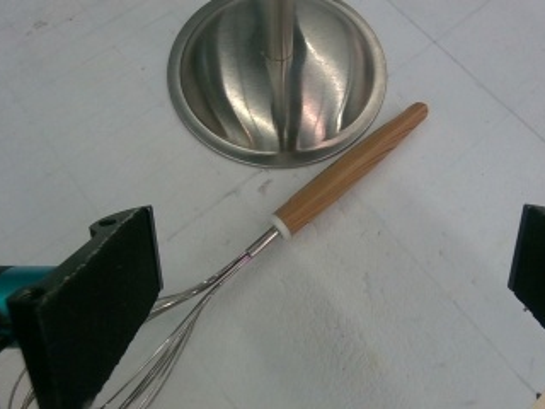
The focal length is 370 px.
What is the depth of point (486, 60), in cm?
26.1
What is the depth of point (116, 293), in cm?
7.3
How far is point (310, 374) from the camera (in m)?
0.198
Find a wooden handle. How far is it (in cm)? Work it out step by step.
Location: (327, 186)
Opposite edges: (343, 156), (360, 178)
Size in the image = √((360 − 343)² + (178 − 156)²) = 28 px
Actual size ≈ 1.6 cm
Depth = focal length × actual size / size in the image = 370 × 1.6 / 28 = 21.1 cm
